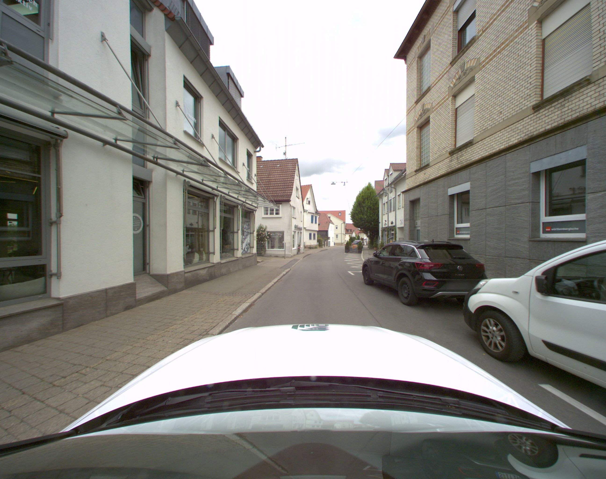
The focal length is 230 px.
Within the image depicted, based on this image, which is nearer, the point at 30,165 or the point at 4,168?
the point at 4,168

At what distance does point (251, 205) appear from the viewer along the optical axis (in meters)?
12.5

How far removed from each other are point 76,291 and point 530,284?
6556mm

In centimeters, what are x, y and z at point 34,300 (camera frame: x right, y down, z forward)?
(-408, 92, 340)

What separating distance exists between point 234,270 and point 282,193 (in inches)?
466

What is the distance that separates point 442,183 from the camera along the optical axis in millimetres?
9174

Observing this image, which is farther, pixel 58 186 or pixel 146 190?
pixel 146 190

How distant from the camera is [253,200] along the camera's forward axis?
13029 millimetres

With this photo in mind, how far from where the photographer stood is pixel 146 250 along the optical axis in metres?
5.97

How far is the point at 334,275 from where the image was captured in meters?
10.1

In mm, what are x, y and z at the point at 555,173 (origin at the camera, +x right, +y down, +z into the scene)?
(7149, -1842, 6531)

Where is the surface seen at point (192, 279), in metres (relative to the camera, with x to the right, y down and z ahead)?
(-3.56, 1.28, 7.06)

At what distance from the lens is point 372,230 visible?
3507 cm

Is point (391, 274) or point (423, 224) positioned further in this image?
point (423, 224)

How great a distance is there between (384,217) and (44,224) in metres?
30.3

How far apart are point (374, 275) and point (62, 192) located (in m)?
7.36

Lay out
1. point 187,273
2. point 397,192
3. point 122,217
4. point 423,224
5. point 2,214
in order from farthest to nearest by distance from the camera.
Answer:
point 397,192, point 423,224, point 187,273, point 122,217, point 2,214

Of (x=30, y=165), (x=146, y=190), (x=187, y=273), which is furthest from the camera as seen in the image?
(x=187, y=273)

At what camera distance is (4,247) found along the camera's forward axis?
3128 mm

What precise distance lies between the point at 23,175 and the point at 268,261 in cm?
1390

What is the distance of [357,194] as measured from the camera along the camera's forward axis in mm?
36352

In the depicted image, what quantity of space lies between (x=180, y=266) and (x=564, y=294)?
24.7ft

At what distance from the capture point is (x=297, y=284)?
320 inches
